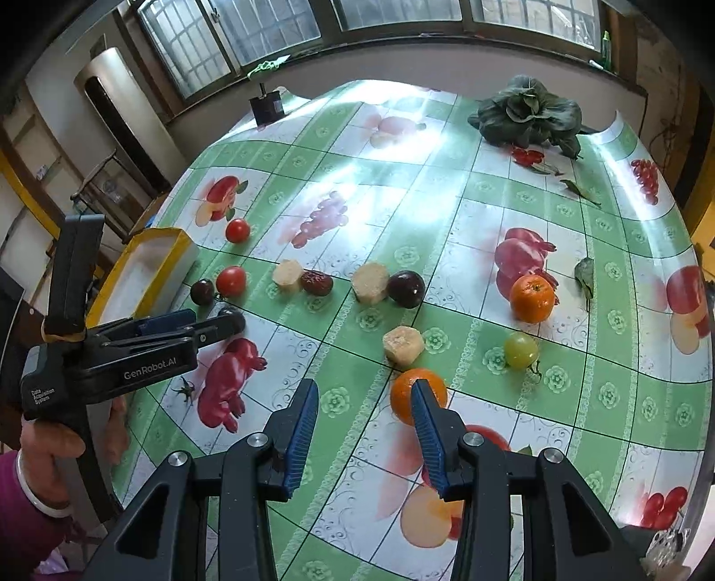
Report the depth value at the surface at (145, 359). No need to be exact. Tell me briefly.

About 0.11 m from the camera.

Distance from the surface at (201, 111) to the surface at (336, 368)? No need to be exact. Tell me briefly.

Around 1.90 m.

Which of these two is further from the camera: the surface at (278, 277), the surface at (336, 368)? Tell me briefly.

The surface at (278, 277) is deeper.

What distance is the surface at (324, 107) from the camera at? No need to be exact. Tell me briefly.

Estimated at 0.36 m.

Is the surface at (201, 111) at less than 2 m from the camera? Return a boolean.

True

